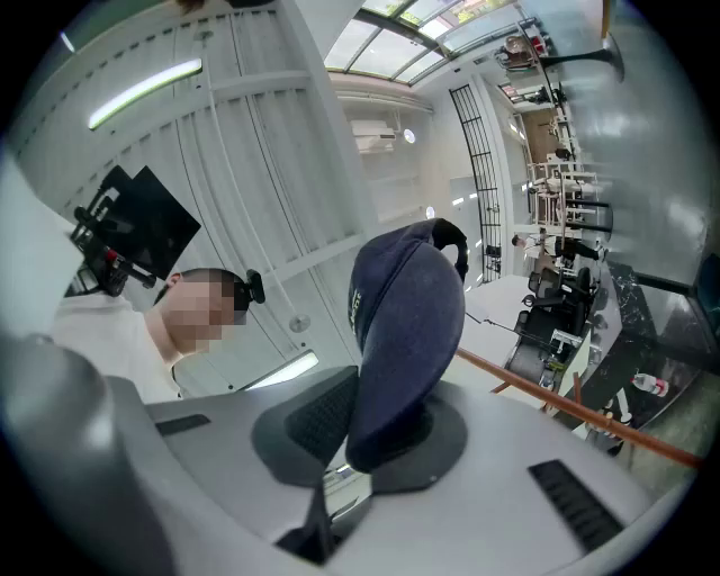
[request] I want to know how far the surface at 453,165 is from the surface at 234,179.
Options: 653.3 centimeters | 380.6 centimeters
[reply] 653.3 centimeters
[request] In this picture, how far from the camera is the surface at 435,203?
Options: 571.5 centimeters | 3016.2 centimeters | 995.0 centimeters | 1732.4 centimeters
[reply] 571.5 centimeters
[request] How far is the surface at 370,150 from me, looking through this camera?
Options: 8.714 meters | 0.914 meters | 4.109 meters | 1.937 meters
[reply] 4.109 meters
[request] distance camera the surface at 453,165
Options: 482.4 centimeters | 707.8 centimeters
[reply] 482.4 centimeters
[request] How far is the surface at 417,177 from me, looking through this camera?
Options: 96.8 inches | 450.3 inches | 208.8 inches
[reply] 208.8 inches
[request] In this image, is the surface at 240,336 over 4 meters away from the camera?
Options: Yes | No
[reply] No
